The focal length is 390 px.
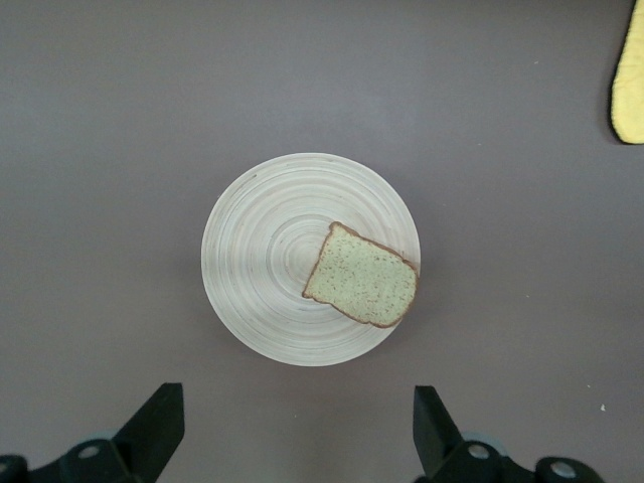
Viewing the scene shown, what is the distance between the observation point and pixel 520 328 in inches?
22.97

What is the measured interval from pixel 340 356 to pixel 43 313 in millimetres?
451

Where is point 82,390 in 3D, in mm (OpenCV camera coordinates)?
(-380, 227, 604)

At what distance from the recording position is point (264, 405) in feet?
1.993

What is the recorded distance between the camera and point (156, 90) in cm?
52.7

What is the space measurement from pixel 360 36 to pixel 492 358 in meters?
0.502

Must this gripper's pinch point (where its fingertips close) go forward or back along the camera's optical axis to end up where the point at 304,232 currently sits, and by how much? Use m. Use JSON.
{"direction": "forward", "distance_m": 0.386}

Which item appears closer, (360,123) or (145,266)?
(360,123)

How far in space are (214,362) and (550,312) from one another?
51.3 centimetres

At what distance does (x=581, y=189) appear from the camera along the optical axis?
21.55 inches

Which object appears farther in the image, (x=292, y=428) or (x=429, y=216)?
(x=292, y=428)

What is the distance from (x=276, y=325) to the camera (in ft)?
1.840

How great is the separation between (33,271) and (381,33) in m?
0.601

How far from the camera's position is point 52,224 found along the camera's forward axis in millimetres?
559

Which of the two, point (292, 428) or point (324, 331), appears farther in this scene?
point (292, 428)

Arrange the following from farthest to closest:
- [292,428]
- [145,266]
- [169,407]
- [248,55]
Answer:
[292,428] > [145,266] > [248,55] > [169,407]

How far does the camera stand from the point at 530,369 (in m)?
0.594

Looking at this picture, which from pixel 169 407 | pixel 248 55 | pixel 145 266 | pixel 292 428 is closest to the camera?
pixel 169 407

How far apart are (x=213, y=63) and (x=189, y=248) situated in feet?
0.841

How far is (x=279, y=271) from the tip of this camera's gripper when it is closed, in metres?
0.400

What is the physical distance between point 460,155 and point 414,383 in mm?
347

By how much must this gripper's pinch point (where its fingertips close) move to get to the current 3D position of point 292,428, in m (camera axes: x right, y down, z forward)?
(-0.042, 0.226, 0.449)

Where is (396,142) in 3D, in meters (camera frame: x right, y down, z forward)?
(0.099, -0.143, 0.538)

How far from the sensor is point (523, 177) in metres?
0.545

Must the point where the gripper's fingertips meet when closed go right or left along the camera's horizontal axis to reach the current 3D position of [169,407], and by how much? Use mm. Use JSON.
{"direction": "left", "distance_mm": 45}

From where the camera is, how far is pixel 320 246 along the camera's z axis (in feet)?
1.818

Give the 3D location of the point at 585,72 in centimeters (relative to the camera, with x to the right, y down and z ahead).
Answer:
(35.0, -23.3, 52.0)
